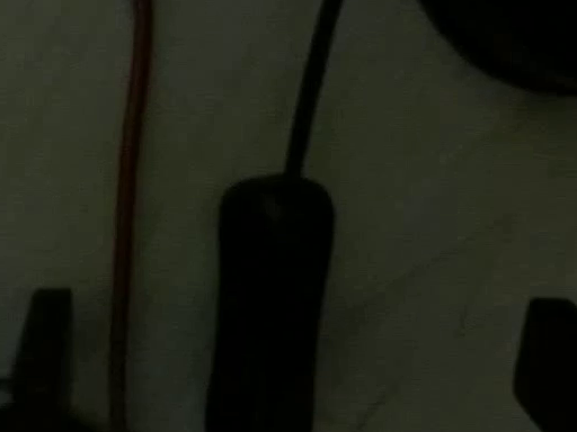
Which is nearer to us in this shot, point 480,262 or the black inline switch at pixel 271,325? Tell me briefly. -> It's the black inline switch at pixel 271,325.
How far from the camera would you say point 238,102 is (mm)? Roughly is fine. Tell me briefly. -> Close to 165 millimetres.
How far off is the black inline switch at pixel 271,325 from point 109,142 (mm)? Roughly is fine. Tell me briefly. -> Around 50 millimetres.
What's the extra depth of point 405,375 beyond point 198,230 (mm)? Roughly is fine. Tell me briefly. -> Point 405,375 is 35 millimetres farther back.
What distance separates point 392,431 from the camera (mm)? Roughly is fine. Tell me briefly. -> Point 392,431 sits about 207 millimetres away.
